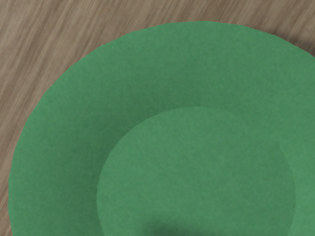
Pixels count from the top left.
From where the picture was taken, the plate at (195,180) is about 7.2 in away.
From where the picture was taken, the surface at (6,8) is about 6.9 in away.
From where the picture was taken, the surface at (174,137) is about 7.0 in away.
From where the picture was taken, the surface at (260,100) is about 6.6 in away.
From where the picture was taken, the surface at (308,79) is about 6.3 in away.
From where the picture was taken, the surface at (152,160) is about 7.1 in away.
